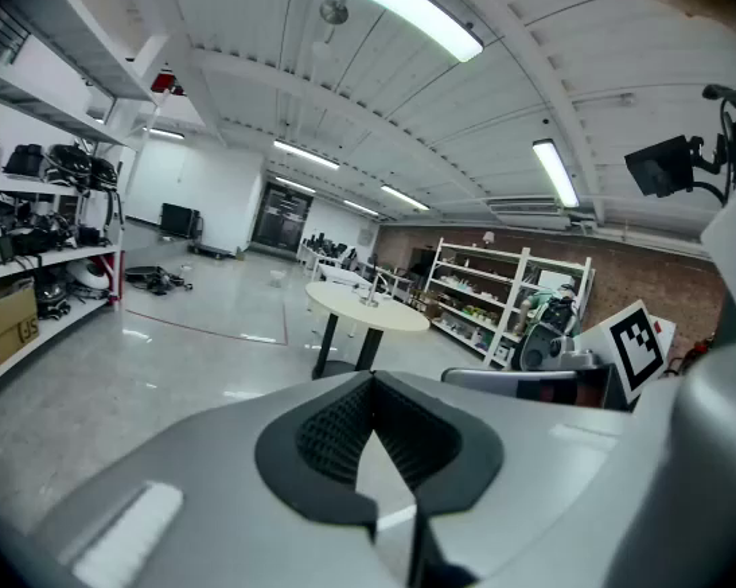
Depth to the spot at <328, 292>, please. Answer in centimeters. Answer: about 152.9 cm
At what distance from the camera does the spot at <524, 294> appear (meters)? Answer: about 3.055 m
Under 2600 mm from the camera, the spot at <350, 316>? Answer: yes
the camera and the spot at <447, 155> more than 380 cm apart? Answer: no
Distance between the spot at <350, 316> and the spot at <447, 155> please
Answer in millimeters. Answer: about 2924 mm
